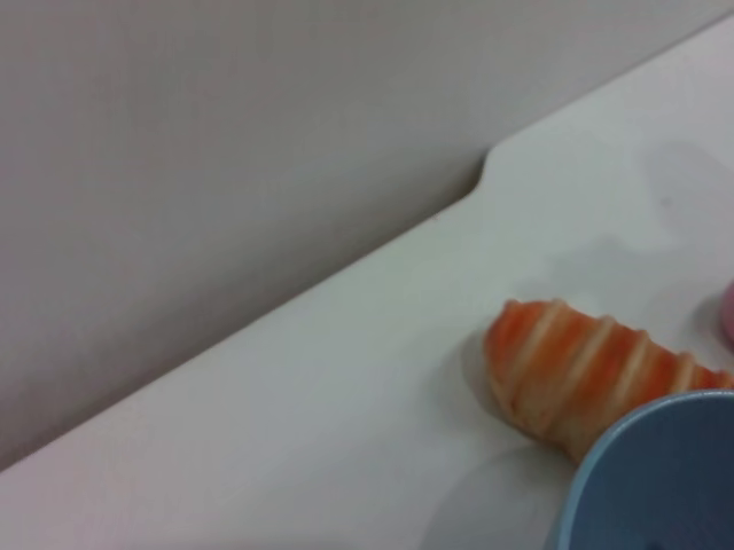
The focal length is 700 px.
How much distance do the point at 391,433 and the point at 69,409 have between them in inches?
5.50

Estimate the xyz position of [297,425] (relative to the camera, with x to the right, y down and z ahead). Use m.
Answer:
(-0.025, 0.061, 0.286)

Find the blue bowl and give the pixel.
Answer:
(660, 474)

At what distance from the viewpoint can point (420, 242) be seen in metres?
0.369

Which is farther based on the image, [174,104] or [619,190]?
[619,190]

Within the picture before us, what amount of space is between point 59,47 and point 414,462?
0.633 feet

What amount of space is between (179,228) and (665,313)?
0.234m

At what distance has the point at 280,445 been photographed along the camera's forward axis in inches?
10.99

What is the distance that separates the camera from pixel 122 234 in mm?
269

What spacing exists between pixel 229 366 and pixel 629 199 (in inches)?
9.83

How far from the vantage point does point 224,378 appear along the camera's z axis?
29.9 centimetres

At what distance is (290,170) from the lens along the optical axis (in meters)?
0.315

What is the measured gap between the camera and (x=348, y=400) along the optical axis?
11.65 inches

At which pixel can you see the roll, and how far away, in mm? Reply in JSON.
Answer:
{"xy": [579, 367], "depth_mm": 275}

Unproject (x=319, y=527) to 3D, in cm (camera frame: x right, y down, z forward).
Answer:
(-1.5, 9.1, 25.6)

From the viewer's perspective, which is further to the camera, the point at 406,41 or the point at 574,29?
the point at 574,29

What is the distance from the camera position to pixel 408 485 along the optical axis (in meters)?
0.271

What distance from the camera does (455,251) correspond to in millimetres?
366

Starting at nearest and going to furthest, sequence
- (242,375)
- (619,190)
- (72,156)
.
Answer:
(72,156) → (242,375) → (619,190)
